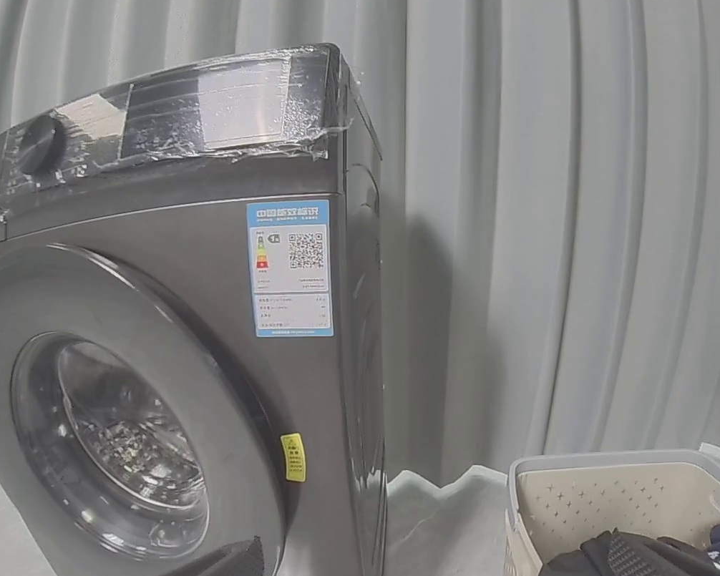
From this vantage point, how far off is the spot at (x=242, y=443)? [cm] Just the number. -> 28.7
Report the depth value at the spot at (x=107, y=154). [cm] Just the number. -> 29.9
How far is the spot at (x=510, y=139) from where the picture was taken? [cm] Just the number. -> 80.4
